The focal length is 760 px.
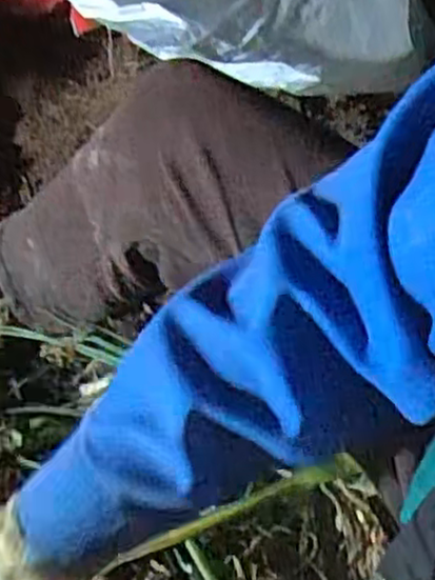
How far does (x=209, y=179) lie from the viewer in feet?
1.741

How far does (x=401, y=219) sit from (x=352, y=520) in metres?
0.420

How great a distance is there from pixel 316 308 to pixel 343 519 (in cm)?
38.2

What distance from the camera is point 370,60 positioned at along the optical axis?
107.0 centimetres

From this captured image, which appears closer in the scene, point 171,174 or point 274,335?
point 274,335

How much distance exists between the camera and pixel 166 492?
0.409 m

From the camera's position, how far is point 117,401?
43.1cm

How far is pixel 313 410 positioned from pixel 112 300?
0.988ft

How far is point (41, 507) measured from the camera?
416 millimetres

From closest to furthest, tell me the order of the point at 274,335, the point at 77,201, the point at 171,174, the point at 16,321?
the point at 274,335 < the point at 171,174 < the point at 77,201 < the point at 16,321

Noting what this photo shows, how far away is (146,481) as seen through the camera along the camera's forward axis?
409 millimetres

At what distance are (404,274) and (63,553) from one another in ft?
0.765

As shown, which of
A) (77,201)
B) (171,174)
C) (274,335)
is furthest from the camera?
(77,201)

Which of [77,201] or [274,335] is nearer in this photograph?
[274,335]

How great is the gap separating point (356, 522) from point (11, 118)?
83.5 centimetres

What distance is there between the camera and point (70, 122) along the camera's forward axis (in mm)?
1192

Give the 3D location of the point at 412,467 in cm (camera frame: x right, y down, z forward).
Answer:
(11.4, 10.5, 44.8)

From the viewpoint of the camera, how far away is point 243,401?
41.0 centimetres

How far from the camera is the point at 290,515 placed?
705 mm

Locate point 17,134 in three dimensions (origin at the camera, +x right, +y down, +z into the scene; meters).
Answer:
(-0.318, -0.247, 1.218)

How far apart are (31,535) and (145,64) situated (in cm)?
94.9

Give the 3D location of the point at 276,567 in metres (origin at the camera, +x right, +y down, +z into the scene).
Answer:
(0.052, 0.246, 0.673)
